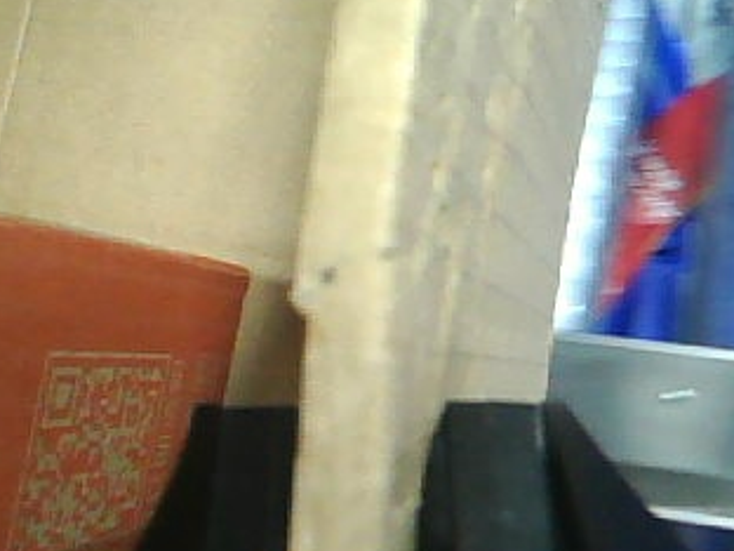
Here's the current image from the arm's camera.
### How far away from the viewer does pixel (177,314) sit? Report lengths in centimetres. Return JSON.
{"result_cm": 23.6}

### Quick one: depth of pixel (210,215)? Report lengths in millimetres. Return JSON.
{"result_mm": 311}

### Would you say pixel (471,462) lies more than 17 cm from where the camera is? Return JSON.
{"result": false}

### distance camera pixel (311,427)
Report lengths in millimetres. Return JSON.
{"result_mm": 79}

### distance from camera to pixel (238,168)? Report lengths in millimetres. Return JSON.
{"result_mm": 312}

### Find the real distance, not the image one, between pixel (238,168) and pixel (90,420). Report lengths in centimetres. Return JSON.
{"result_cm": 13.4}

